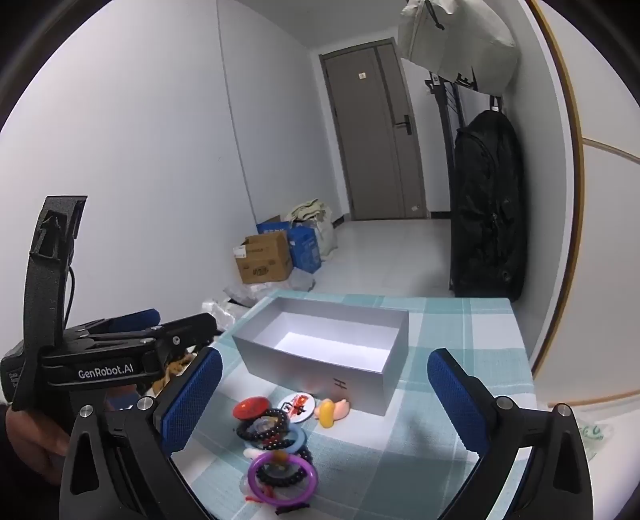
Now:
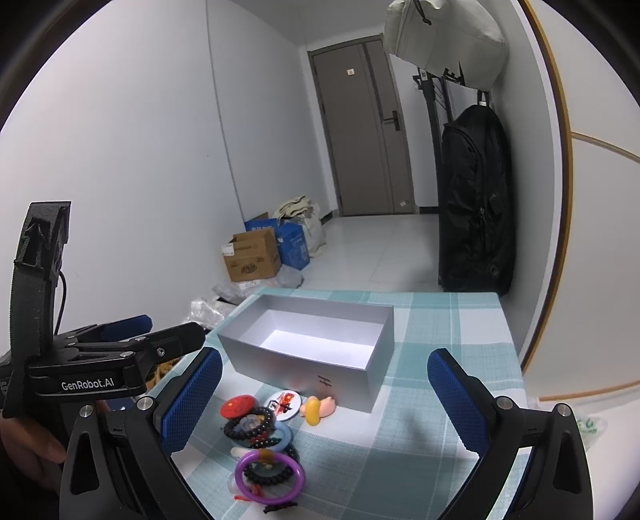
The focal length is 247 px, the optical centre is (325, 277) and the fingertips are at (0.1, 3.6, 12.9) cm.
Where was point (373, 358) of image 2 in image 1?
[389, 361]
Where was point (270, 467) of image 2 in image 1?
[283, 469]
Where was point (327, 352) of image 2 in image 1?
[342, 355]
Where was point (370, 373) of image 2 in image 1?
[386, 376]
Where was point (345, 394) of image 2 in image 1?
[360, 397]
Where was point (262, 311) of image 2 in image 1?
[276, 313]
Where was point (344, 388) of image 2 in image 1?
[359, 391]
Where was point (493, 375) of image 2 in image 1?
[504, 379]
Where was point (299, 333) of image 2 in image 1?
[313, 335]
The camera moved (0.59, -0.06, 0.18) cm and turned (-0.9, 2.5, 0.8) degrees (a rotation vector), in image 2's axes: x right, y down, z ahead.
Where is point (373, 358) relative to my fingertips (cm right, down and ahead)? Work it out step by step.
In image 1: (389, 361)
Lens distortion: small
With the camera's turn undone = (389, 361) rotated by (0.9, -2.5, -0.8) degrees = (378, 355)
Disparity in x = 378 - 373 = 5 px, too small to triangulate
Depth by eye: about 19.6 cm
Right of the camera: about 4.0 cm
Down from the camera: about 6.7 cm
From the fingertips = (right, down, depth) - fingertips = (4.0, 6.7, 19.6) - (0.1, 3.6, 12.9) = (3.9, 3.1, 6.7) cm
Between the fingers? no
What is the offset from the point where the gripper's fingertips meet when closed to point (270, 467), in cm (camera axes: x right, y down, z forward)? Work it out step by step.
In image 1: (283, 469)
Lens distortion: too large to triangulate
Depth by eye: about 16.4 cm
Right of the camera: about -4.8 cm
Down from the camera: about 16.5 cm
From the fingertips = (right, down, depth) - fingertips = (-4.8, 16.5, 16.4) - (0.1, 3.6, 12.9) = (-4.9, 12.9, 3.5) cm
Between the fingers? no
